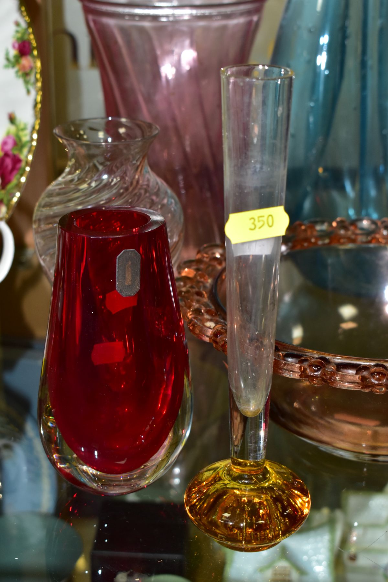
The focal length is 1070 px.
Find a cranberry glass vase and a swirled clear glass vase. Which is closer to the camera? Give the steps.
Cranberry glass vase: pixel (115, 354), depth ≈ 44.8 cm
Swirled clear glass vase: pixel (104, 180), depth ≈ 55.4 cm
Depths: 44.8 < 55.4
Closer: cranberry glass vase
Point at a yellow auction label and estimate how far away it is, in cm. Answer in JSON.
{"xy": [256, 224], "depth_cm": 41.8}
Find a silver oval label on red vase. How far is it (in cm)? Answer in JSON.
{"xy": [128, 273], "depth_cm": 44.3}
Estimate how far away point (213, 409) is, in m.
0.57
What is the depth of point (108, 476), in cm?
47.4
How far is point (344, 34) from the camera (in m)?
0.65
